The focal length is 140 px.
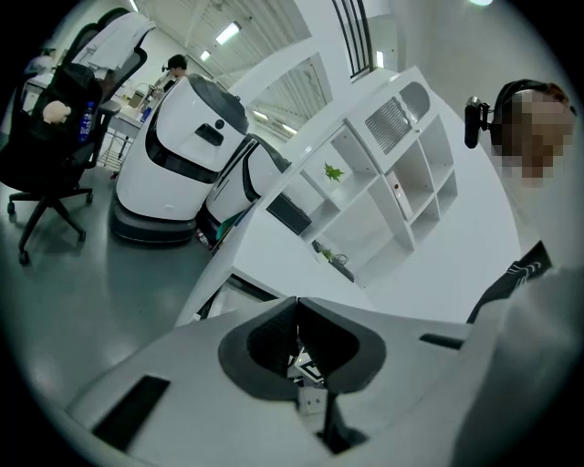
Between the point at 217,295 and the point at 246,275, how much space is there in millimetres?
130

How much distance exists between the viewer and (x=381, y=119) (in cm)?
42.1

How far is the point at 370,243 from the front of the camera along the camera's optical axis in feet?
3.411

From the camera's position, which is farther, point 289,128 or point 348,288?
point 289,128

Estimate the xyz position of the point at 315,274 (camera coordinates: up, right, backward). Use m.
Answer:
(-0.154, 0.079, -0.479)

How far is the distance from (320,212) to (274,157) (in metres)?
0.681

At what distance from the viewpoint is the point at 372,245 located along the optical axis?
1.044 metres

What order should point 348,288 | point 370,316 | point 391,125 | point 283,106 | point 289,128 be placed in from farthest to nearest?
point 289,128 > point 283,106 > point 348,288 > point 391,125 > point 370,316

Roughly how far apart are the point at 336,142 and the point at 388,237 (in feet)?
2.852

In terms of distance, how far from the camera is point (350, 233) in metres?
1.008

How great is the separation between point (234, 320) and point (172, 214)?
98.1cm

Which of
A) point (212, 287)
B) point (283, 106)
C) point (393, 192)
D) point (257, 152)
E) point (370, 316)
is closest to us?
point (370, 316)

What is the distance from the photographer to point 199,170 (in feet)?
2.174

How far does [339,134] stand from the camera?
1.654 ft

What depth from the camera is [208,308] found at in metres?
0.262

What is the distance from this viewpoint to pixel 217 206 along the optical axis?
1116 millimetres

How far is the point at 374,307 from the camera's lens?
829 mm

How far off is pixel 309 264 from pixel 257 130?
604.3 cm

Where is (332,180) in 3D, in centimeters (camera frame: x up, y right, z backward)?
(22.0, 16.7, -55.5)

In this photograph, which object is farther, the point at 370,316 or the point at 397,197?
the point at 397,197

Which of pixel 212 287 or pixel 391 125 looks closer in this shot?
pixel 212 287

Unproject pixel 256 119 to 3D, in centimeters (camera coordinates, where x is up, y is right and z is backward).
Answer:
(441.8, -144.2, -446.4)

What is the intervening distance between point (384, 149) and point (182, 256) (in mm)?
1390
